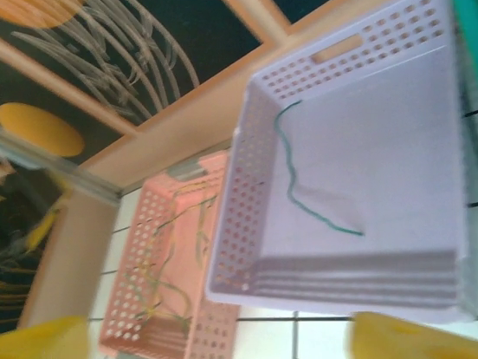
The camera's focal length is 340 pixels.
(1) How far away is the teal basket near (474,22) from the hand's fingertips? (Unit: centimetres)
Solution: About 32.5 centimeters.
